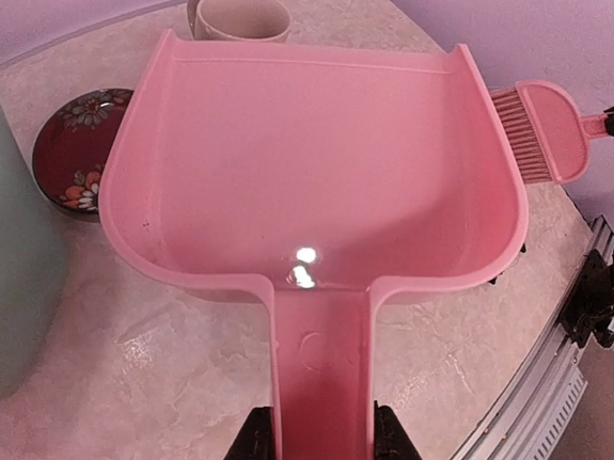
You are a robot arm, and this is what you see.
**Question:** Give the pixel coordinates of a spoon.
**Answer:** I don't see the spoon anywhere in the frame.

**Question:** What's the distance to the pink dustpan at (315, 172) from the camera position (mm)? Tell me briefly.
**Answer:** Relative to the camera, the pink dustpan at (315, 172) sits at a depth of 143mm.

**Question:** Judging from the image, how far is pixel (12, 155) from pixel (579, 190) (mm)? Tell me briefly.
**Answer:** Taking depth into account, pixel (12, 155) and pixel (579, 190) are 852mm apart.

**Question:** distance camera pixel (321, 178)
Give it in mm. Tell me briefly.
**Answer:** Pixel (321, 178) is at a depth of 142mm.

